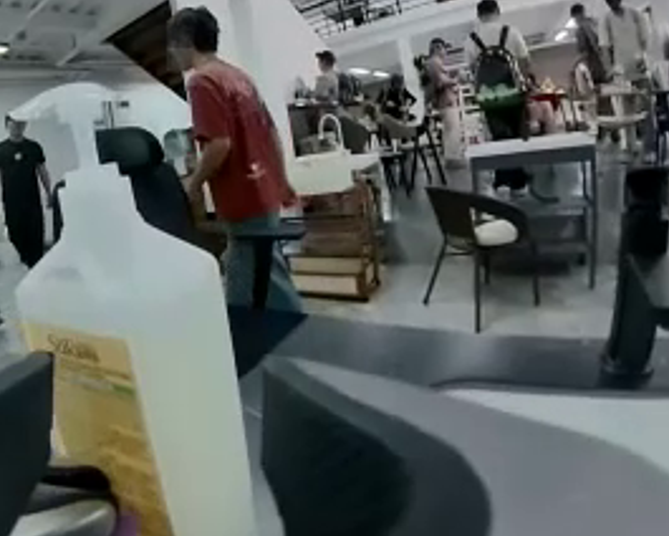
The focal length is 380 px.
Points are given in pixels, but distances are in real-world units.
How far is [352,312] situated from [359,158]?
976 mm

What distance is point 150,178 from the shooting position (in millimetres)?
1183

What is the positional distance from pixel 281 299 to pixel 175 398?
1472 millimetres

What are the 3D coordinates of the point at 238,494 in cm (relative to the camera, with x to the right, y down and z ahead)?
(-3.8, 11.3, 18.2)

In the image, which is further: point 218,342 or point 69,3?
point 69,3

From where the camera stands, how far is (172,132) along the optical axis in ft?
15.247

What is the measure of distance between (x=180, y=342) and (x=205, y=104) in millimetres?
1302

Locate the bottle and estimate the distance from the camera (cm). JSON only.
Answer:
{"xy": [140, 385], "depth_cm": 13.9}

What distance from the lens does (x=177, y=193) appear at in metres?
1.279

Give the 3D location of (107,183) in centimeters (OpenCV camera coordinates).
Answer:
(-9.6, -3.5, 14.3)

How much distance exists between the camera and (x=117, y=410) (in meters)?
0.144

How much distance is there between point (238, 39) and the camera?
106.52 inches

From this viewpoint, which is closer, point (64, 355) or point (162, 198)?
point (64, 355)

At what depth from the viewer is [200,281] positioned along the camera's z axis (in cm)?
15.3

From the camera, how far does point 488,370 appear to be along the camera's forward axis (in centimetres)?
46.3

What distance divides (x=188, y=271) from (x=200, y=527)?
13.1cm

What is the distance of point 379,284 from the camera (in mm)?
2671

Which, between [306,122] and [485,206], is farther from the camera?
[306,122]
